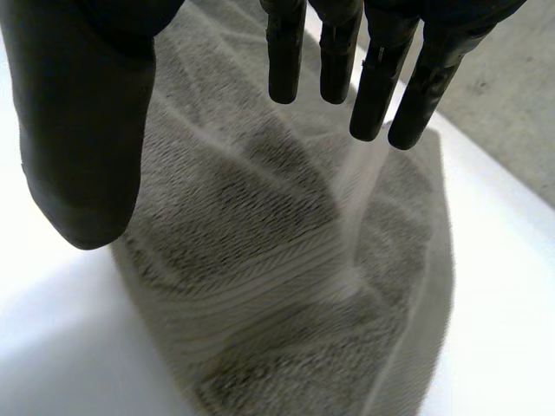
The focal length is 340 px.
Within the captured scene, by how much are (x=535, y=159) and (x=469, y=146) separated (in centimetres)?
10.2

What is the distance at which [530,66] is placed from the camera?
52.8 centimetres

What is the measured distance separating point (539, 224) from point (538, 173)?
4.74 inches

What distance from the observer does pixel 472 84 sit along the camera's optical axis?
1.909 ft

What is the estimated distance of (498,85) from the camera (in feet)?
1.84

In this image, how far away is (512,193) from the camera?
514mm

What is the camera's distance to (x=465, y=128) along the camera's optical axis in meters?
0.61

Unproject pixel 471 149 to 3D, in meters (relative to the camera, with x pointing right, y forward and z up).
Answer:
(0.332, 0.573, 0.094)

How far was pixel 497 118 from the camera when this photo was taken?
0.57 meters

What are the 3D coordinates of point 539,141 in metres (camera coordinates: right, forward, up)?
(0.427, 0.544, 0.102)

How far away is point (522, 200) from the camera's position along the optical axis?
513 mm

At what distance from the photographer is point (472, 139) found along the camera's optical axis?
60.1 centimetres

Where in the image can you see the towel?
[286,286]
